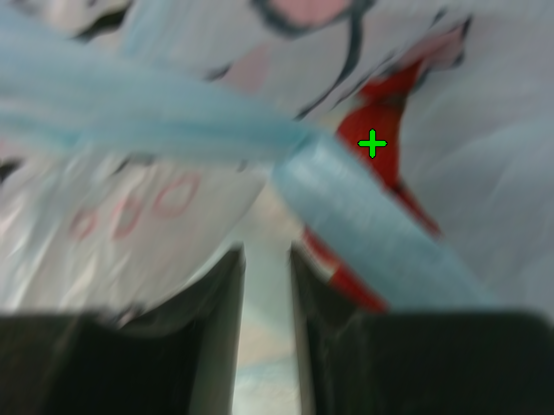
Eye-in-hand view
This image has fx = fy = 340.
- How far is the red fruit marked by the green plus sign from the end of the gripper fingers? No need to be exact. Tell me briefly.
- Something like 7cm.
